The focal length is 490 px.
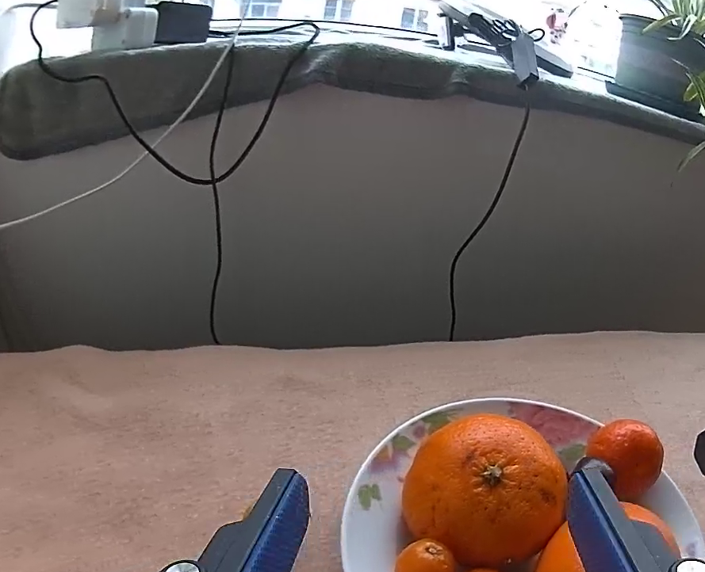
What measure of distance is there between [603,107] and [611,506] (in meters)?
0.453

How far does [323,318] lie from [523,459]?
32.2cm

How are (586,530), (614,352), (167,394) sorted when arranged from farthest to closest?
(614,352) > (167,394) > (586,530)

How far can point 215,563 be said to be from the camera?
7.7cm

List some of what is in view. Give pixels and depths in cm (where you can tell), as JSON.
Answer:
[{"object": "pink towel", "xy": [74, 448], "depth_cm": 24.1}, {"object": "potted plant", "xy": [677, 38]}]

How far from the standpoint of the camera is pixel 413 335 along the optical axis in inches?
20.20

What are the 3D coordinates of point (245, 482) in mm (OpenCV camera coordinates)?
(-59, 100, 236)

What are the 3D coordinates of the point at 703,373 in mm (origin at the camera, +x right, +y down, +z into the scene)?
(303, 69, 340)

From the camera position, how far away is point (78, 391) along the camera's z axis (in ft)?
0.917

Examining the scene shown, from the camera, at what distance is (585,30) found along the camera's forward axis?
41.87 inches

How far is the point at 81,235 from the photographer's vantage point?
412 millimetres

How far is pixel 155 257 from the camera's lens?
1.412 ft

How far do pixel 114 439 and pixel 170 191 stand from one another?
8.97 inches

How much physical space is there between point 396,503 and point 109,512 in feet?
0.494

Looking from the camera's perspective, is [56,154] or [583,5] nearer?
[56,154]

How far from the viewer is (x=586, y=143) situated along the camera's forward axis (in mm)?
436

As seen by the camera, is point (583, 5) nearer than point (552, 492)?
No

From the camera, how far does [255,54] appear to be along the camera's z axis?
14.44 inches
